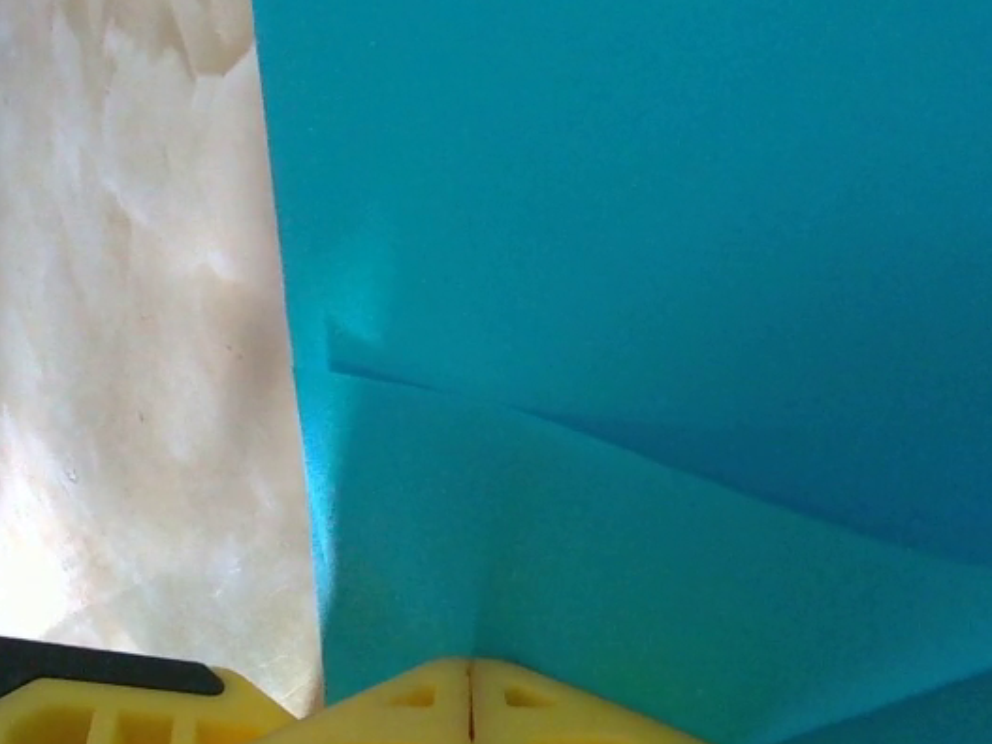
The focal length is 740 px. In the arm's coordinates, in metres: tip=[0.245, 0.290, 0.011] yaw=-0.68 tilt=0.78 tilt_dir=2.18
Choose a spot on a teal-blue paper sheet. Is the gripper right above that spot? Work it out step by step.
Teal-blue paper sheet: pixel (674, 255)
Spot straight below the gripper: (477, 692)
Gap right in the picture ≈ 0.023 m
Gap up in the picture ≈ 0.056 m
Picture right, in the arm's axes = (cos(yaw), sin(yaw)) = (cos(-0.68), sin(-0.68)) = (0.778, -0.629)
Picture up, in the arm's axes = (-sin(yaw), cos(yaw)) = (0.629, 0.778)
Move = gap right · picture right + gap up · picture up = 0.023 · (0.778, -0.629) + 0.056 · (0.629, 0.778) = (0.053, 0.029) m
New position = tip + move = (0.245, 0.290) + (0.053, 0.029) = (0.298, 0.319) m
Length of the move = √(0.053² + 0.029²) = 0.060 m
Lined up (within 0.02 m)? 0.060 ≥ 0.02, so no
